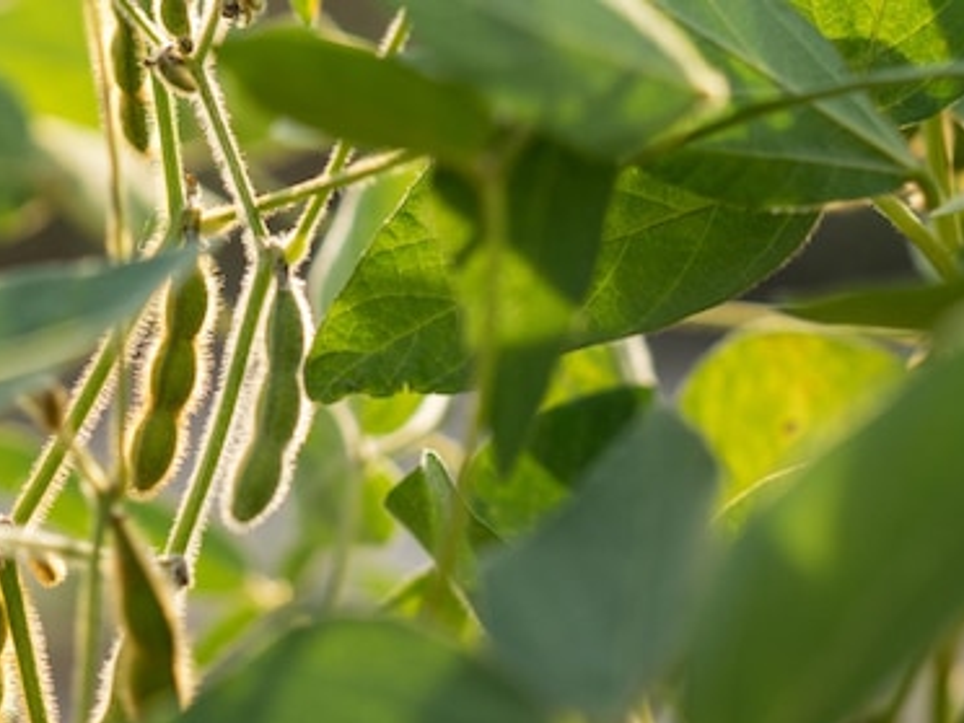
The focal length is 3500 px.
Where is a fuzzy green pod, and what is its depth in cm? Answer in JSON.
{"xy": [275, 410], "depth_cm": 71.1}
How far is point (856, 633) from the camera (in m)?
0.529
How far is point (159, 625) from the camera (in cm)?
61.6
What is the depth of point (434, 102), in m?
0.586
